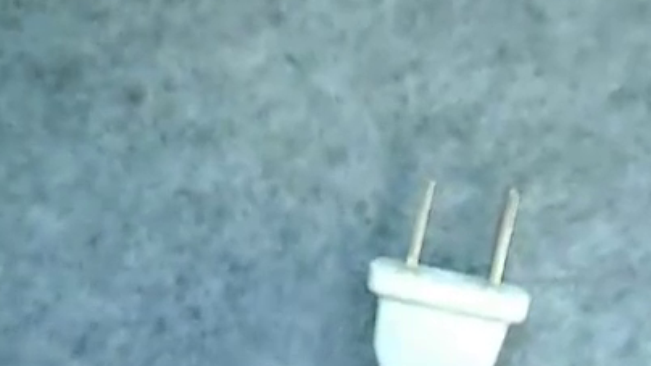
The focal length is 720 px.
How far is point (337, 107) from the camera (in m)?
0.116
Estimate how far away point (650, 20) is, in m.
0.108
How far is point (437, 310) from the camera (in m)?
0.107
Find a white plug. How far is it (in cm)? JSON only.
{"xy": [443, 321], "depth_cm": 10.7}
